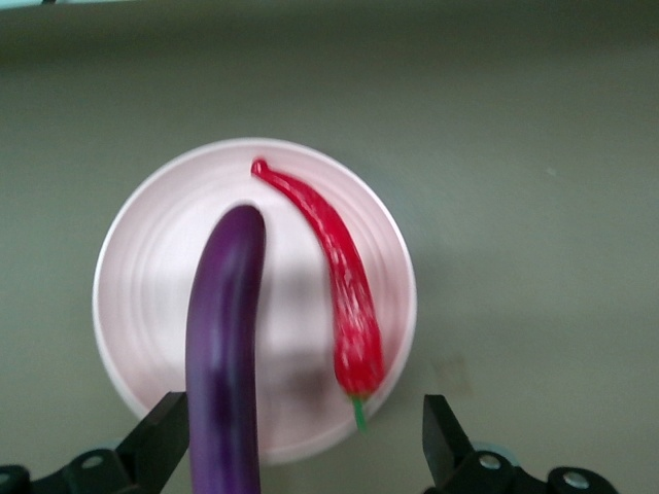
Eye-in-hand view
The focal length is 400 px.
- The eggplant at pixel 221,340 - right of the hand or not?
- No.
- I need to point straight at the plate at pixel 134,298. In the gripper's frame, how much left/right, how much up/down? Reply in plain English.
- Aligning the claw with the plate at pixel 134,298 in the gripper's own frame takes 12 cm to the left and 2 cm up.
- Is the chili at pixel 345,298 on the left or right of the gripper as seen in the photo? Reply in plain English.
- The chili at pixel 345,298 lies to the gripper's right.
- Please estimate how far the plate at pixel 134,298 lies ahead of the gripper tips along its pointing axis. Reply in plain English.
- The approach-axis offset between the TCP and the plate at pixel 134,298 is 10 cm.
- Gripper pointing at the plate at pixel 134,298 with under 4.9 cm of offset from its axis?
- No.
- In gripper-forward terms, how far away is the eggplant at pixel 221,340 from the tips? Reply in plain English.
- The gripper's remaining advance to be level with the eggplant at pixel 221,340 is 6 cm.
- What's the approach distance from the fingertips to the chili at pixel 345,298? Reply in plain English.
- The fingertips would draw level with the chili at pixel 345,298 after a forward move of 9 cm.
